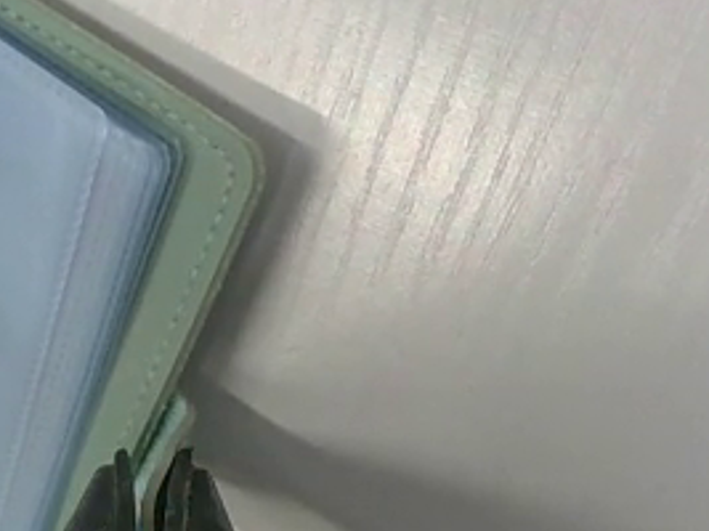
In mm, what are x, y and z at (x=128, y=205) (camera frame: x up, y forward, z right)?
(8, 136, -30)

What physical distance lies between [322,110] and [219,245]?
2.2 cm

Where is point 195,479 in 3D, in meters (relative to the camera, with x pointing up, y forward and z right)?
(-0.029, 0.138, -0.021)

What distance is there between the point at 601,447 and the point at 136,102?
0.074 meters

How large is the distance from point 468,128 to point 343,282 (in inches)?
1.06

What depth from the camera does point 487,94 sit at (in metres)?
0.128

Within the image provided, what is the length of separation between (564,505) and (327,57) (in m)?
0.065

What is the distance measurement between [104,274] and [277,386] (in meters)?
0.030

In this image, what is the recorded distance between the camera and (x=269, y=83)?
139 mm

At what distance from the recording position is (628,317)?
0.128 meters

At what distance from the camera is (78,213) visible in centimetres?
14.0

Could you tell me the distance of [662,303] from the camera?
4.97 inches

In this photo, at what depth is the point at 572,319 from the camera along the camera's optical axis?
13.1 centimetres

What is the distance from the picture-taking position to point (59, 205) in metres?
0.141

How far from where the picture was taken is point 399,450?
0.479 ft

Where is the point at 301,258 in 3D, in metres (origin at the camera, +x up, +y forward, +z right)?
(0.001, 0.144, -0.008)

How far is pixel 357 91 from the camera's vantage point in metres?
0.135
